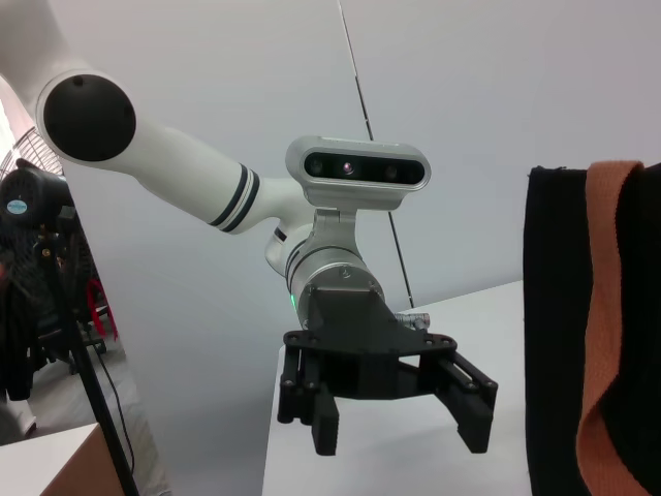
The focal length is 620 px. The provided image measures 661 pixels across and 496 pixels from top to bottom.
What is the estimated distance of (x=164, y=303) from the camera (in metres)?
0.869

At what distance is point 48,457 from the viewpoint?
133.9 cm

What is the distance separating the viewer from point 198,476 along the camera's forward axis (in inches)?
36.23

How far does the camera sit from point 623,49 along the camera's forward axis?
826mm

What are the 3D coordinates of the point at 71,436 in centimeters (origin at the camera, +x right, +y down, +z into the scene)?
(-59.3, 41.8, 141.0)

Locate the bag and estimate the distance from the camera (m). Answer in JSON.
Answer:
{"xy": [558, 331], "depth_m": 0.327}

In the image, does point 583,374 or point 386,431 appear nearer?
point 583,374

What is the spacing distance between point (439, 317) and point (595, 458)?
0.503 metres

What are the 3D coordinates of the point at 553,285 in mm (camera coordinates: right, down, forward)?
(111, 19, 324)

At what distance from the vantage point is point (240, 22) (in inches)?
31.34

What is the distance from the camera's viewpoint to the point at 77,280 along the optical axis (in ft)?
6.124

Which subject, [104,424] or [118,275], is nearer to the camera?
[118,275]

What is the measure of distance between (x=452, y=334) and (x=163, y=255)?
0.402m

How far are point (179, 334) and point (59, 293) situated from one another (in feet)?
3.001

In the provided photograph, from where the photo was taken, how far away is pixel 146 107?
813mm

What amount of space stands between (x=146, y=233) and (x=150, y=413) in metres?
0.262

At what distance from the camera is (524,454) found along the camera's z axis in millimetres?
486

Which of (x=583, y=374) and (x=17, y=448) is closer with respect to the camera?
(x=583, y=374)
